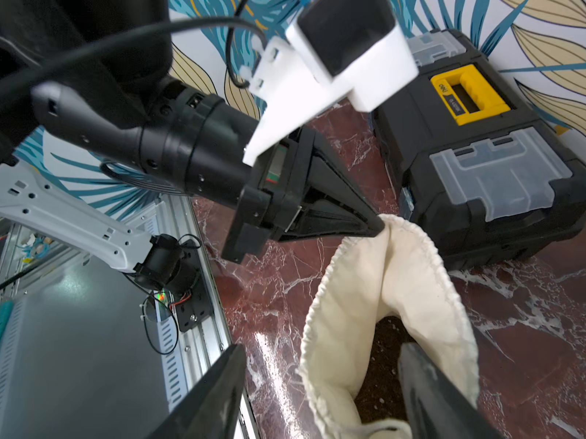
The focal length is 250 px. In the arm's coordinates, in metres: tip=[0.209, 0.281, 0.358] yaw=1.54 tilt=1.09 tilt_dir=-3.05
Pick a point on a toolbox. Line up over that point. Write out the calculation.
Toolbox: at (497, 191)
Where the gripper would land: (371, 390)
Gap right in the picture ≈ 0.172 m
Gap up in the picture ≈ 0.176 m
Picture right, in the arm's axes = (cos(yaw), sin(yaw)) = (cos(1.54), sin(1.54)) = (0.031, 1.000)
Picture up, in the arm's axes = (-sin(yaw), cos(yaw)) = (-1.000, 0.031)
Move = gap right · picture right + gap up · picture up = 0.172 · (0.031, 1.000) + 0.176 · (-1.000, 0.031) = (-0.171, 0.177) m
New position = tip + move = (0.209, 0.281) + (-0.171, 0.177) = (0.038, 0.458) m
Length of the move = √((-0.171)² + 0.177²) = 0.246 m
Lined up already (within 0.02 m)? 0.246 ≥ 0.02, so no
